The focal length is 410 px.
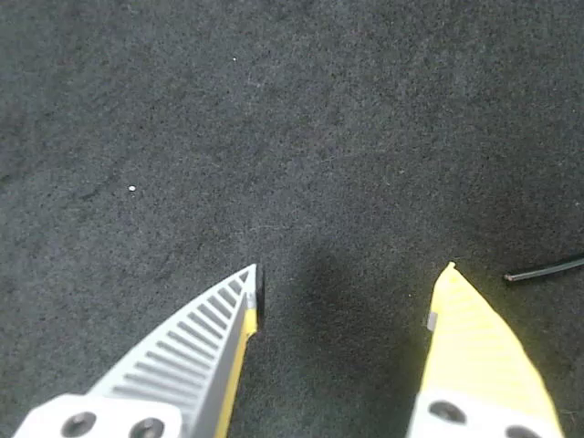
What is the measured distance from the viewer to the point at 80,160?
6.19 inches

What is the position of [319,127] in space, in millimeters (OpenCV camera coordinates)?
(15, -33, 160)

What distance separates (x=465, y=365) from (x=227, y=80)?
0.13 metres

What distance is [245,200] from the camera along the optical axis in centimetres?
15.8

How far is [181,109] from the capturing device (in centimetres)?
15.9

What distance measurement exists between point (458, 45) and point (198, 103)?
0.10 m

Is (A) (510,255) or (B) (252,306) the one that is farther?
(A) (510,255)

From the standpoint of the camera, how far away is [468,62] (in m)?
0.16

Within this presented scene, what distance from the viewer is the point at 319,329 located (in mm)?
157

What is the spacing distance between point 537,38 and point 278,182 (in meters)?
0.12

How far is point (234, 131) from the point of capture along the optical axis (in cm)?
15.9

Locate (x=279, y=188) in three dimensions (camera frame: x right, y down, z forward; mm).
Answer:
(-1, -10, 159)

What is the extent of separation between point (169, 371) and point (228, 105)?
4.10 inches

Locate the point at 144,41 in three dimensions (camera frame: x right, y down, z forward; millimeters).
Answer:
(-53, -66, 160)

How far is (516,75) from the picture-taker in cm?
16.4

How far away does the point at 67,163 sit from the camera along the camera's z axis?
157mm

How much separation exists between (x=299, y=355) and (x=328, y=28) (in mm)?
126

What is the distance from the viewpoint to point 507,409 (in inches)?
2.91

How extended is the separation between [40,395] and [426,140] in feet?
0.57

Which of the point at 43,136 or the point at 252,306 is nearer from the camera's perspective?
the point at 252,306
